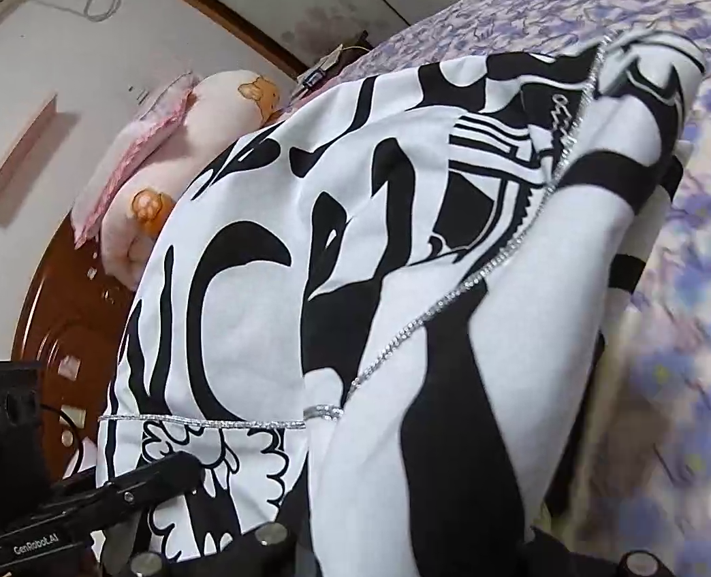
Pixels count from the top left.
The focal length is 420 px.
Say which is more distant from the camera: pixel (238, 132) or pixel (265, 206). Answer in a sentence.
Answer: Pixel (238, 132) is further.
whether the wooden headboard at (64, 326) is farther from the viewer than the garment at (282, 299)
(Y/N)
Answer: Y
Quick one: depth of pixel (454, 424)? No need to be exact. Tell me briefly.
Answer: About 2 in.
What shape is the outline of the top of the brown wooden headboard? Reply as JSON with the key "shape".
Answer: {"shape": "curved"}
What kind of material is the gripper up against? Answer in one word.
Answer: Fabric
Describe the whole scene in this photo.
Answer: A black and white patterned piece of fabric with silver trim fills the middle of the view, with black gripper parts along the bottom and left edges. Behind it are a bed with a purple and white floral cover, a pink and cream plush item, and a brown wooden headboard. A pale wall is in the background.
